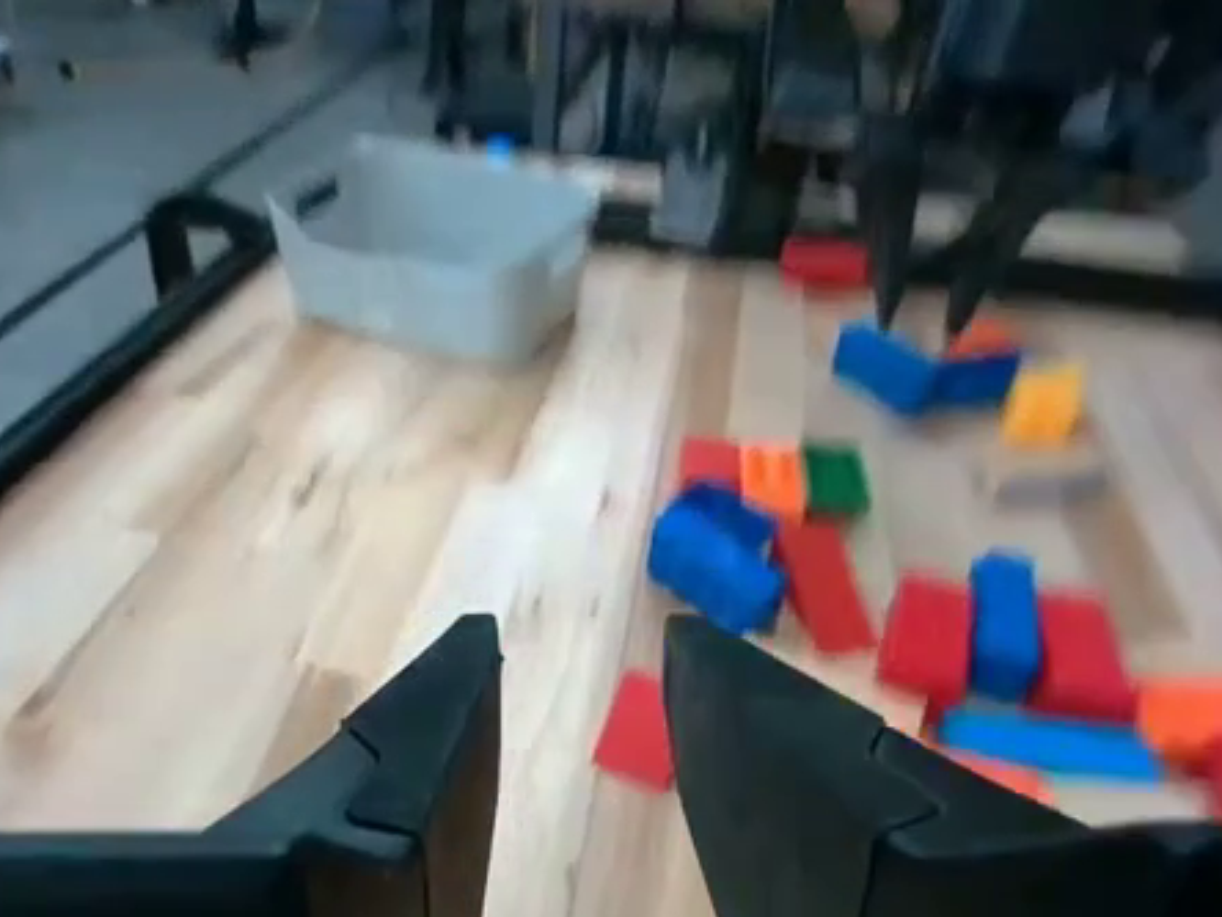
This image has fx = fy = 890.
In a mirrored, selfie-style preview of this shot, which way from the small green block at (838, 497) is the long blue block at (1052, 744): left or right? -> left
The small red cube-like brick at (1083, 689) is not as close as the small green block at (838, 497) to which side edge of the photo, left or right? -> left
Between the red block at (923, 648) and the image centre, which has the larger pixel x-coordinate, the centre or the object? -> the object
